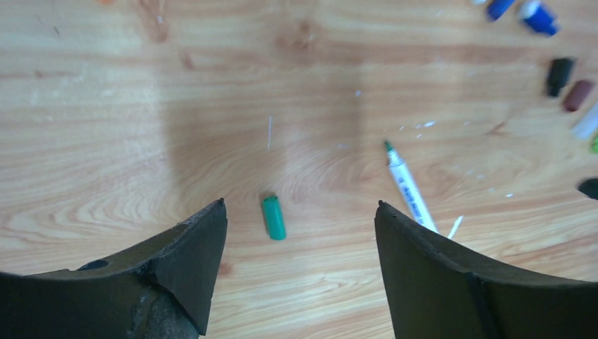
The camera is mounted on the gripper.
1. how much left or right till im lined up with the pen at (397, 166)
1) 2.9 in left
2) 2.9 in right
2)
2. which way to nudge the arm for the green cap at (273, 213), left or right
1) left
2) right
1)
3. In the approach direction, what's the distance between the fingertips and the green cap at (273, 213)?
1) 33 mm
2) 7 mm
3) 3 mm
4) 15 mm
1)
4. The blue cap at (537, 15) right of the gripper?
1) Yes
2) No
1)
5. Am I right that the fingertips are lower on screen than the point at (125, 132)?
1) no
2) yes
2)
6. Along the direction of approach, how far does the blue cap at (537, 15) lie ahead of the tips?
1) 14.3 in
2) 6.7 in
2)
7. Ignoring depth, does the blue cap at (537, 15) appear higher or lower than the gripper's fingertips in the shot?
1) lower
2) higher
2)
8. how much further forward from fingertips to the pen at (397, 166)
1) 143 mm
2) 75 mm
2)
